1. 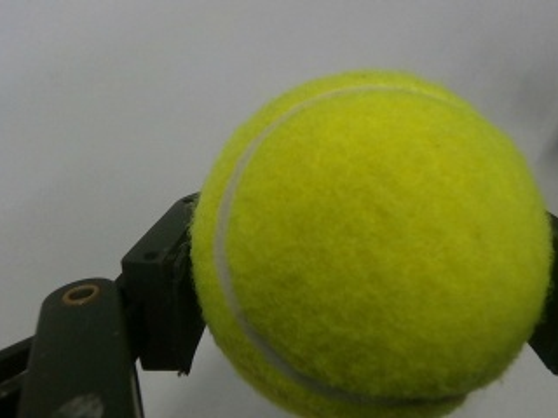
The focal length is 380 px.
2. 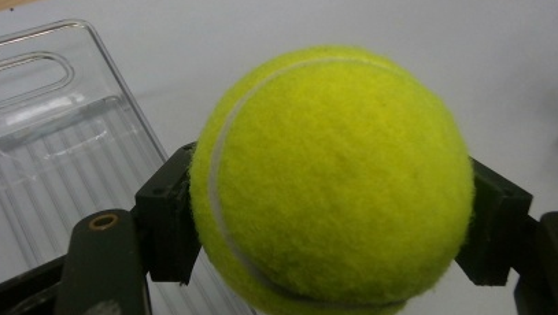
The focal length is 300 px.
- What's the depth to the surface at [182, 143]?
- 232 millimeters.
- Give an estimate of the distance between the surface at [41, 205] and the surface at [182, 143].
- 98 millimeters.
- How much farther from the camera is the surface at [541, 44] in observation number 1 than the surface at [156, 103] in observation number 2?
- 39 millimeters.
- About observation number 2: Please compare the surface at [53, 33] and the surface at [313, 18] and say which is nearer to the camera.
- The surface at [53, 33].
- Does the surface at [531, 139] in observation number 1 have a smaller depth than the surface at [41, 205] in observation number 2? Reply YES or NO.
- NO.
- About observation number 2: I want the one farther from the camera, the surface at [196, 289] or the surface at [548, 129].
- The surface at [548, 129].
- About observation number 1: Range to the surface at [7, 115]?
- 192 millimeters.
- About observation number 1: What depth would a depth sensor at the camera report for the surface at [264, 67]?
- 227 millimeters.
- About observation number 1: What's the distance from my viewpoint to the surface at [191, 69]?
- 218 millimeters.
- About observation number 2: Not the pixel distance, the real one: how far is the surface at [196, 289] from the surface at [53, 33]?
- 228 millimeters.
